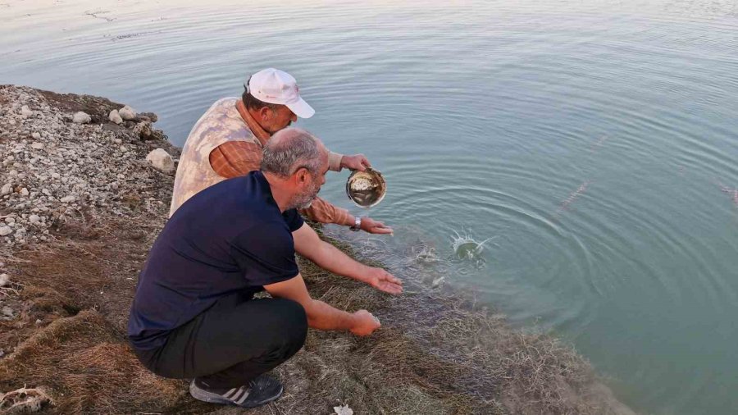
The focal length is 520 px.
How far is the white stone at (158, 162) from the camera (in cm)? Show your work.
Edges: (150, 151), (172, 171)
Physical size ≈ 36.4 cm
Apparent size = √((172 - 150)² + (171 - 151)²) = 30 px
Distance = focal length × physical size / apparent size = 520 × 36.4 / 30 = 630.9 cm
